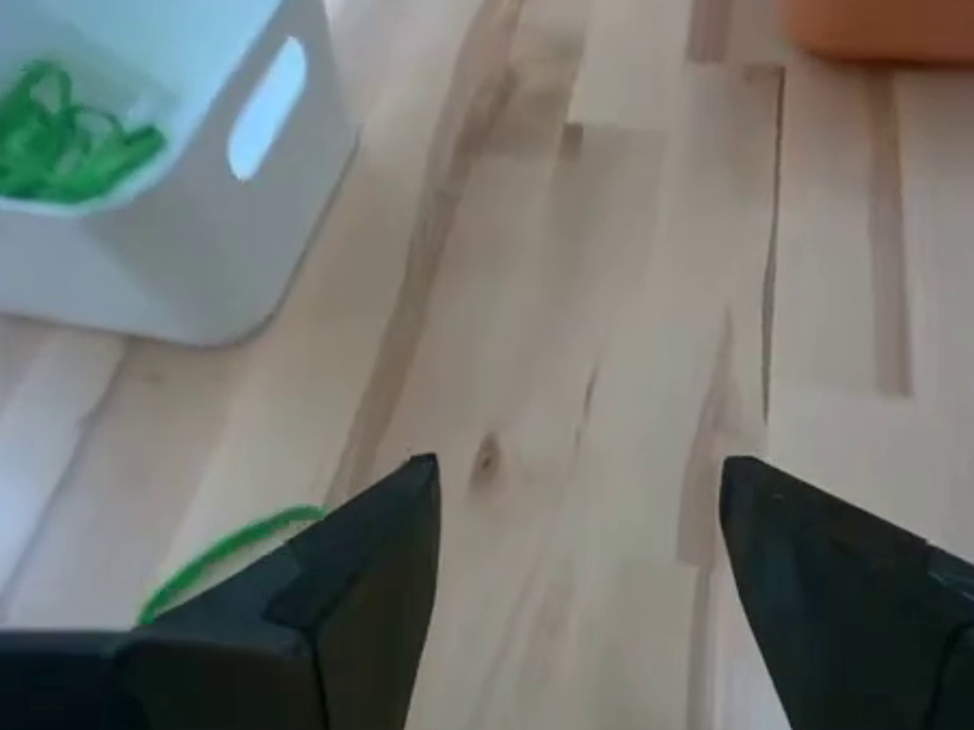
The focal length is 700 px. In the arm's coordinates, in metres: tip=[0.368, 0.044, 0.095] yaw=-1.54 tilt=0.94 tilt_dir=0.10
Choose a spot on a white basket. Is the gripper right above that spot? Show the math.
White basket: at (160, 260)
Spot straight below the gripper: (595, 631)
Offset right in the picture ≈ -0.122 m
Offset up in the picture ≈ 0.096 m
Picture right, in the arm's axes = (cos(yaw), sin(yaw)) = (cos(-1.54), sin(-1.54)) = (0.031, -1.000)
Picture up, in the arm's axes = (-sin(yaw), cos(yaw)) = (1.000, 0.031)
Move = offset right · picture right + offset up · picture up = -0.122 · (0.031, -1.000) + 0.096 · (1.000, 0.031) = (0.092, 0.125) m
Target = tip + move = (0.368, 0.044) + (0.092, 0.125) = (0.460, 0.169) m
Length of the move = √(0.092² + 0.125²) = 0.155 m
Lined up (within 0.02 m)? 0.155 ≥ 0.02, so no
